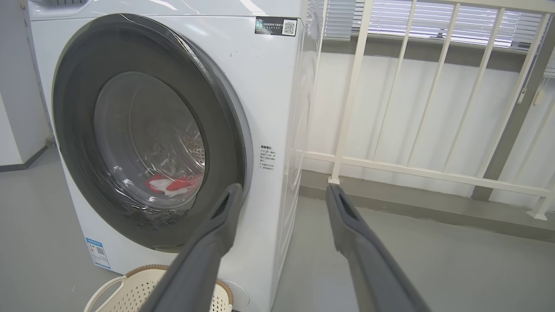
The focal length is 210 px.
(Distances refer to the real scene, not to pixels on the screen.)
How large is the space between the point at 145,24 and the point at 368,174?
1182 millimetres

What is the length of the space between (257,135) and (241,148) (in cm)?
4.4

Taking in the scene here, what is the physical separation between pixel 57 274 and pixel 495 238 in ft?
5.443

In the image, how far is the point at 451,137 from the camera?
3.224 ft

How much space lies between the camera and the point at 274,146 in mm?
383

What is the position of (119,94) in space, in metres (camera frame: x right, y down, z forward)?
(-0.340, -0.131, 0.458)

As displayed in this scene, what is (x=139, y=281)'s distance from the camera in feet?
1.694

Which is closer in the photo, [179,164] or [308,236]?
[179,164]

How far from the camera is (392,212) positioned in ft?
3.401

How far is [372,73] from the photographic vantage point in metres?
1.010

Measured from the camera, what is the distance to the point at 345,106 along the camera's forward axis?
0.993 meters

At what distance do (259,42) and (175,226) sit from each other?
405 mm

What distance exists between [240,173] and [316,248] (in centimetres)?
56.6

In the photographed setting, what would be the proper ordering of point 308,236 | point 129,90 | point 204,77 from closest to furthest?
1. point 204,77
2. point 129,90
3. point 308,236

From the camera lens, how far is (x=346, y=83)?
103.6cm

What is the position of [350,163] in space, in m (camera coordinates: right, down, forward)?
(0.382, 0.043, 1.084)

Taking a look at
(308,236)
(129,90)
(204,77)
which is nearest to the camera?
(204,77)

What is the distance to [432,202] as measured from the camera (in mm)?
1033

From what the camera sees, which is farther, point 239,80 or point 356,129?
point 356,129

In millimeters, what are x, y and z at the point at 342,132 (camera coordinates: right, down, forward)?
(326, -109, 1039)

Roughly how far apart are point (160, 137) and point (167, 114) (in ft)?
0.247

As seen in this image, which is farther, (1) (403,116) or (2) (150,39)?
(1) (403,116)

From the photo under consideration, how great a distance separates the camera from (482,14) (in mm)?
753
